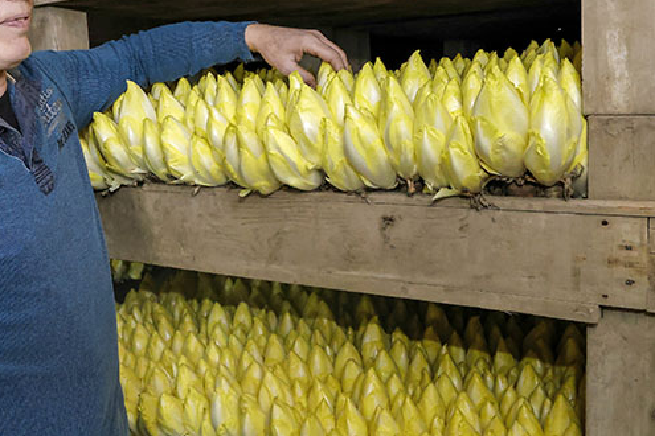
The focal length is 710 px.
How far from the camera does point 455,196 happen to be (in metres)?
1.31

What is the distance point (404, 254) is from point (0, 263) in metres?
0.72

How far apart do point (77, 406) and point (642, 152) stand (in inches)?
42.0

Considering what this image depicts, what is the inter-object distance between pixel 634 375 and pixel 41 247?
1.03 metres

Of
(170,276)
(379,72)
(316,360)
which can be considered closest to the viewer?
(379,72)

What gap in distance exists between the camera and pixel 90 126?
1.71 metres

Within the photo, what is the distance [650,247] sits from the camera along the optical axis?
1.17 metres

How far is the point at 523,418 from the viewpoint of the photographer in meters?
1.48

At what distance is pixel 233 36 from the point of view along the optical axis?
174cm

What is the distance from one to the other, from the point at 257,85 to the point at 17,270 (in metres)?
0.66

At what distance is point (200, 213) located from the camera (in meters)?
1.60

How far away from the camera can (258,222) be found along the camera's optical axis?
153 cm

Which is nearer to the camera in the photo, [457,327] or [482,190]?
[482,190]

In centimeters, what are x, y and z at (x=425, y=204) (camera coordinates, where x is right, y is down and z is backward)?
(18, -3, -133)

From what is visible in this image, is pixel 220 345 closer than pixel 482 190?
No

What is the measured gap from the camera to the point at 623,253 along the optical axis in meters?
1.19

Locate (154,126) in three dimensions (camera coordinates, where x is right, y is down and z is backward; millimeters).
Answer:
(-407, -216, -1610)

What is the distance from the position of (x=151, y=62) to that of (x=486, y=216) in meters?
0.94

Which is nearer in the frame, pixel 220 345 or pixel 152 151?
pixel 152 151

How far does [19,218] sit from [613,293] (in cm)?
99

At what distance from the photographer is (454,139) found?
4.12ft

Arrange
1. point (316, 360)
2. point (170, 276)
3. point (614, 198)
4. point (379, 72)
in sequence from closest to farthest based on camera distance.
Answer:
point (614, 198)
point (379, 72)
point (316, 360)
point (170, 276)

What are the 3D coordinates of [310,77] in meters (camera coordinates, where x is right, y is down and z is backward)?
(-0.04, -0.34, -1.65)
